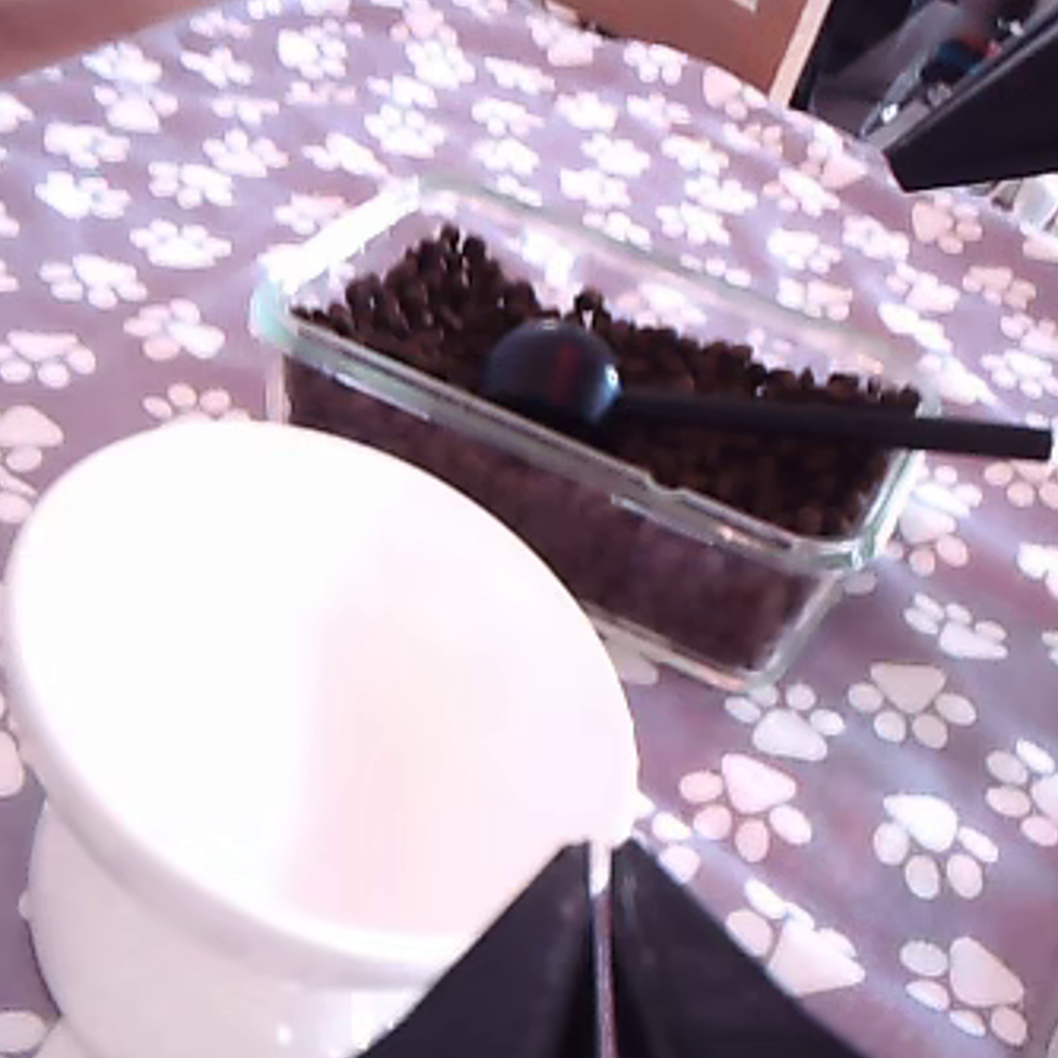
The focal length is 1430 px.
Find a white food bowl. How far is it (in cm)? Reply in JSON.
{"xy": [321, 714], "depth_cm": 30.9}
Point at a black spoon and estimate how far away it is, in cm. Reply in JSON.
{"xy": [552, 369], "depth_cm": 40.2}
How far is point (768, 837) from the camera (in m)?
0.362
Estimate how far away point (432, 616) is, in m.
0.321
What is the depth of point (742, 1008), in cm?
9.8
